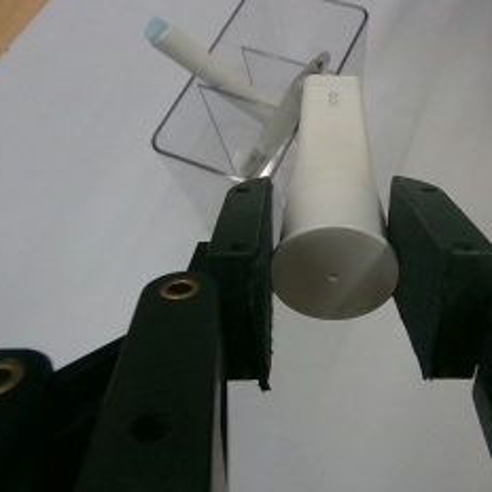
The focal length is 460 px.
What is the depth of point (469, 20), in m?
0.35
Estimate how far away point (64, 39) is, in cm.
38.3
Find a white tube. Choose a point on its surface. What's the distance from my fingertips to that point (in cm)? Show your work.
Where the fingertips would meet: at (340, 263), depth ≈ 11.2 cm
White tube: at (166, 37), depth ≈ 19.4 cm
Ahead = object depth − fingertip depth = 19.4 − 11.2 = 8.2 cm
Right of the fingertips ≈ -6.6 cm
Down from the fingertips ≈ -9.1 cm
Total distance = √(ahead² + right² + down²) = √(8.2² + (-6.6)² + (-9.1)²) = 13.9 cm
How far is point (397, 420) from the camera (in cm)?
24.9
